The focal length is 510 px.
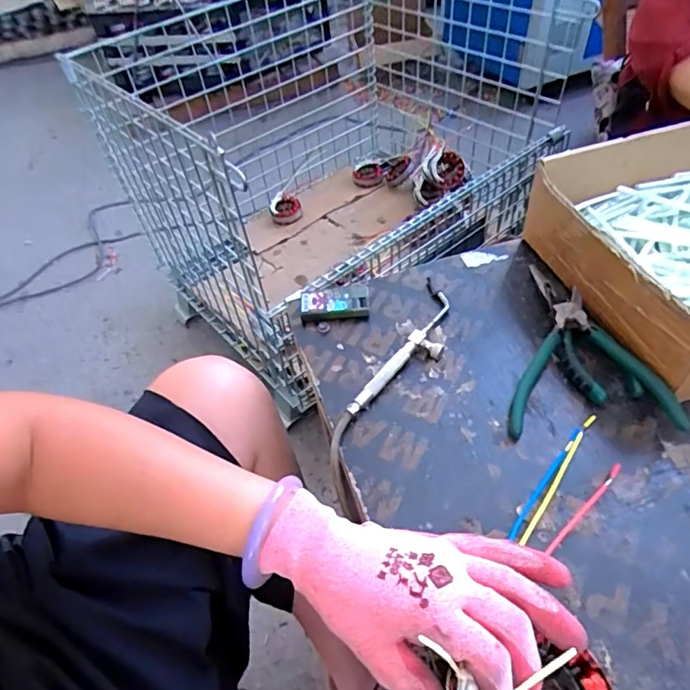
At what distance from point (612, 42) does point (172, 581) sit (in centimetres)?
118.8

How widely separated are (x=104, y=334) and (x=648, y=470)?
4.245 ft

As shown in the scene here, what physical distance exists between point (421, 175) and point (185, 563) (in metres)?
1.123

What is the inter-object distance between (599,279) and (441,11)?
94.3cm

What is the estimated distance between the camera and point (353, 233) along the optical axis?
4.216 ft

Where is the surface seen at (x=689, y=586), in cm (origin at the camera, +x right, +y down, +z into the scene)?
(22.0, 15.4, 32.5)

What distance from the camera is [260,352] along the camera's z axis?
3.352 ft

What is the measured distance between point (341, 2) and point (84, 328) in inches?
42.43

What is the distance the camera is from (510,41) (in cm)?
105.4

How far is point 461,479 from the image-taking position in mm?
381

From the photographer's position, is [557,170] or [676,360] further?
[557,170]

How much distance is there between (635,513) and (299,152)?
1.265m

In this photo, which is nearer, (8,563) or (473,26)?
(8,563)

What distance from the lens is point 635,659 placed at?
0.989 feet

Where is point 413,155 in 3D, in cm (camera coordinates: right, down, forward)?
(18.5, -51.0, 136.7)

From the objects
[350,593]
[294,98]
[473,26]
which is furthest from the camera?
[294,98]

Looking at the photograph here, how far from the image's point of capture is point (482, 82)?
3.844 feet

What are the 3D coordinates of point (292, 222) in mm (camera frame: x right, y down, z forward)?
(-141, -327, 1357)

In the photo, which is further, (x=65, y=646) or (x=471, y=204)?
(x=471, y=204)

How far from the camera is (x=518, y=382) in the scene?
42.5cm

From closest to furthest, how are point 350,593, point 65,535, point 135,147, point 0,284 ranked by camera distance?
point 350,593 → point 65,535 → point 135,147 → point 0,284

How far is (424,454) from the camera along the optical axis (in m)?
0.394

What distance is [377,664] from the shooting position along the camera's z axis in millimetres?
274
